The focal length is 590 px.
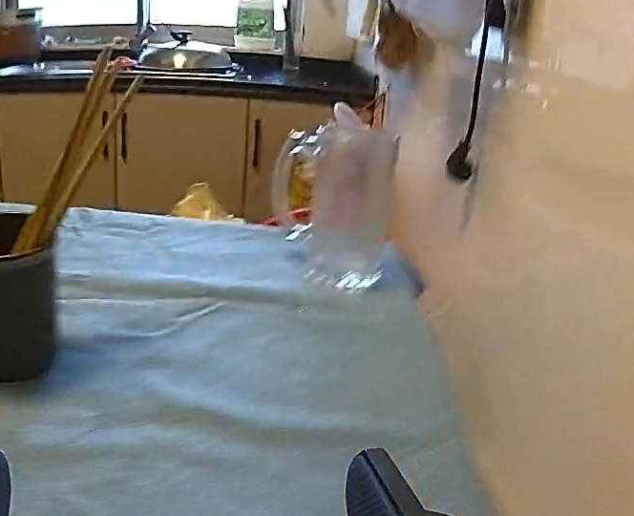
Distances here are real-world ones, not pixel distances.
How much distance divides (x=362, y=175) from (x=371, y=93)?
1059 mm

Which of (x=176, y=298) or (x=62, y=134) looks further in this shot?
(x=62, y=134)

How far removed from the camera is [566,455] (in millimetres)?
450

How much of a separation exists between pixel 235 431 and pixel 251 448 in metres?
0.019

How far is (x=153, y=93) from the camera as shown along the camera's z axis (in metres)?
1.507

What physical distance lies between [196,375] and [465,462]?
0.654 ft

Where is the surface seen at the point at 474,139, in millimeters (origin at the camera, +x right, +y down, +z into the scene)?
(219, -161, 773)

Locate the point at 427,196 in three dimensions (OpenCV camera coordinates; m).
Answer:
(0.193, -0.106, 1.000)

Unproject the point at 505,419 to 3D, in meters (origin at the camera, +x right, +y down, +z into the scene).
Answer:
(0.206, 0.164, 0.585)

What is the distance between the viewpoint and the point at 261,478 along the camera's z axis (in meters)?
0.324

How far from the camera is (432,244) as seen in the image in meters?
0.942

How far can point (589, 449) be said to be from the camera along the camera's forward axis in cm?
41.7

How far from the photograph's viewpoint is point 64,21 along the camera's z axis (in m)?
2.003

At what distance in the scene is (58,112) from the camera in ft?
4.919

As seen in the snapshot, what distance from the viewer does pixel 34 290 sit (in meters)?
0.352

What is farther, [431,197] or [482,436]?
[431,197]

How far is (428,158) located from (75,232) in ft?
2.035

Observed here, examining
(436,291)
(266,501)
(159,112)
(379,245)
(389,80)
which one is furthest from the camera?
(159,112)

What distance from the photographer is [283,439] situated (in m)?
0.361

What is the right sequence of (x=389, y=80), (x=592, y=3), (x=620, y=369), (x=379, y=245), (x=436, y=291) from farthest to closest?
(x=389, y=80), (x=436, y=291), (x=379, y=245), (x=592, y=3), (x=620, y=369)

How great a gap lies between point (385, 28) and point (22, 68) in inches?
47.31

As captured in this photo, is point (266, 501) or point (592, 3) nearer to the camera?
point (266, 501)

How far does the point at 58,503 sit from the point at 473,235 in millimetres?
617
